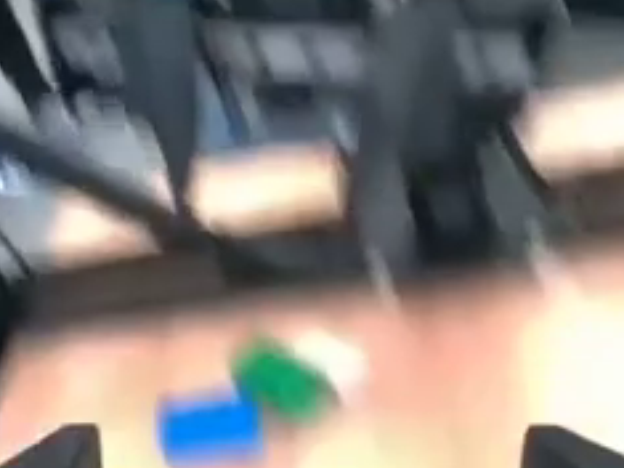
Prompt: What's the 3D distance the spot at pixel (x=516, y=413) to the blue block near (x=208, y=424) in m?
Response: 0.186 m

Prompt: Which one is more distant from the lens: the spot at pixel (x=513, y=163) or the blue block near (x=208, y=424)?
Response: The spot at pixel (x=513, y=163)

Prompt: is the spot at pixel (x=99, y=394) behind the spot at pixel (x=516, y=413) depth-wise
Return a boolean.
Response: True

